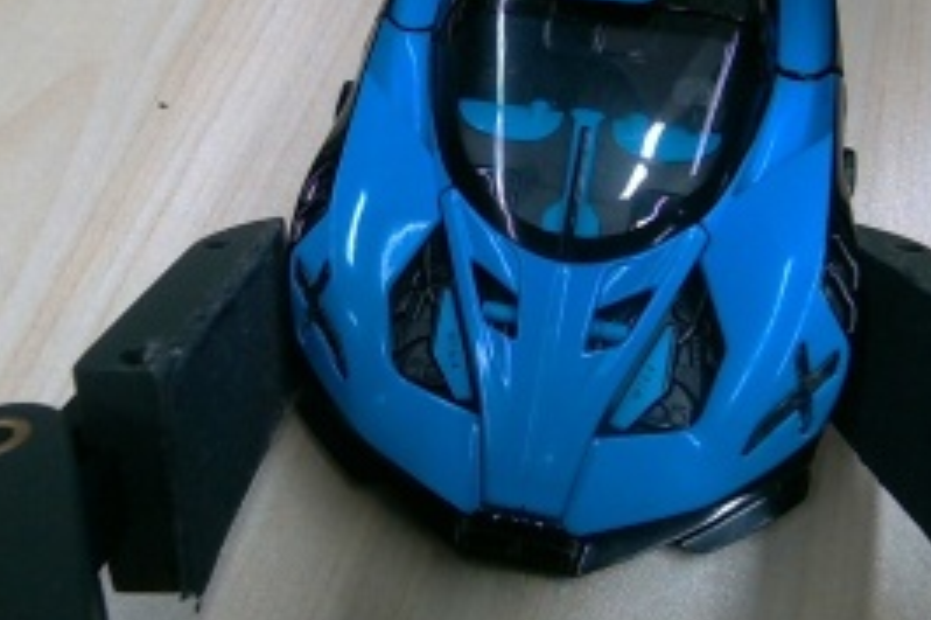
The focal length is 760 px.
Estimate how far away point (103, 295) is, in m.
0.115
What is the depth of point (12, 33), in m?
0.141
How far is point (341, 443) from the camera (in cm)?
8.6
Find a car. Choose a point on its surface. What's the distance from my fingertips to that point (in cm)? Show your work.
Where the fingertips would meet: pixel (548, 268), depth ≈ 11.4 cm
Car: pixel (572, 271), depth ≈ 8.0 cm
Forward = object depth - fingertip depth = 8.0 - 11.4 = -3.4 cm
Right of the fingertips ≈ 0.0 cm
Down from the fingertips ≈ -0.2 cm
Distance = √(forward² + right² + down²) = √((-3.4)² + 0.0² + (-0.2)²) = 3.4 cm
